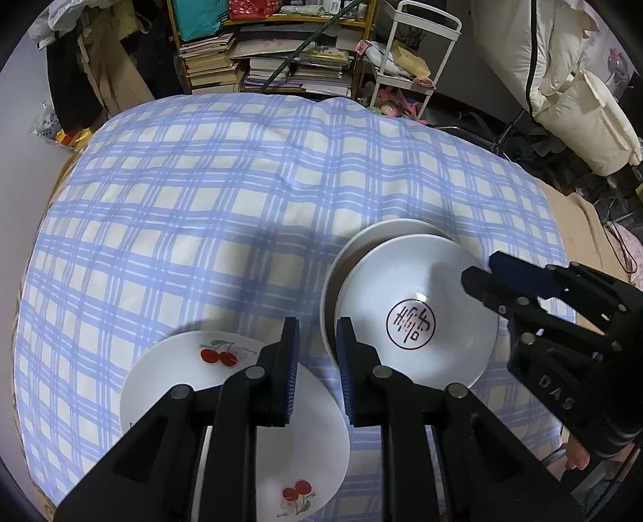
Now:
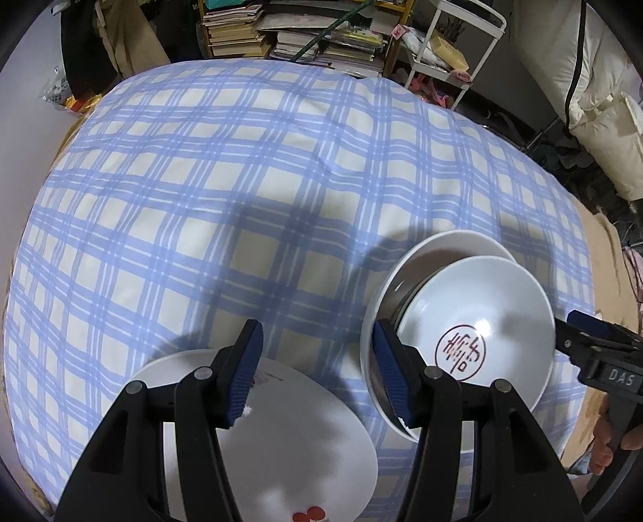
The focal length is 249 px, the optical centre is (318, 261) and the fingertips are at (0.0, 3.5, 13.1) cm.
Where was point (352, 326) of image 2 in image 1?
[315, 311]
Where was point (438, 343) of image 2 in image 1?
[387, 316]
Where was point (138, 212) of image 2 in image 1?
[137, 233]
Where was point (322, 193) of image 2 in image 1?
[284, 206]
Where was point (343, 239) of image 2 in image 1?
[302, 241]
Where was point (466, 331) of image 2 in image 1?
[413, 304]
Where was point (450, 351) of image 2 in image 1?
[400, 323]
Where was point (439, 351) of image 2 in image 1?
[390, 324]
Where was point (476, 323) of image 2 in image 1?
[423, 297]
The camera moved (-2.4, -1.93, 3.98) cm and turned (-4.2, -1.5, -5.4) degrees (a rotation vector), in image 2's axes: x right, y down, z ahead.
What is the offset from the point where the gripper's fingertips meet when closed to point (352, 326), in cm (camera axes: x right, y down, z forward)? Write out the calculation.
Match in image 1: (315, 311)
Lens distortion: small
Corrected for the turn = (315, 311) rotated by (4.2, 1.5, 5.4) degrees = (318, 292)
Disparity in x = 318 − 352 = -34 px
Pixels from centre = 318 − 318 = 0 px
Depth = (focal length × move right − pixels from centre × move ahead) ÷ disparity = (249 × (-2.4) − 0 × 3.98) ÷ (-34) = (-597.6 − 0) ÷ (-34) = -597.6 ÷ (-34) = 17.6 cm
Right of the camera ≈ 2.5 cm
Down from the camera ≈ 4.8 cm
From the fingertips = (right, down, depth) − fingertips = (2.5, 4.8, 17.6) − (0.0, 3.5, 13.1) = (2.5, 1.3, 4.5) cm
Would closing now pinch that exact spot? no
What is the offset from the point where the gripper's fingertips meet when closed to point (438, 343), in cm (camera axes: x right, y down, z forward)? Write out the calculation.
Match in image 1: (387, 316)
Lens distortion: too large to triangulate
Depth by eye ≈ 14.7 cm
Right of the camera ≈ 8.1 cm
Down from the camera ≈ 5.5 cm
From the fingertips = (right, down, depth) − fingertips = (8.1, 5.5, 14.7) − (0.0, 3.5, 13.1) = (8.1, 2.0, 1.6) cm
Would closing now pinch that exact spot? no
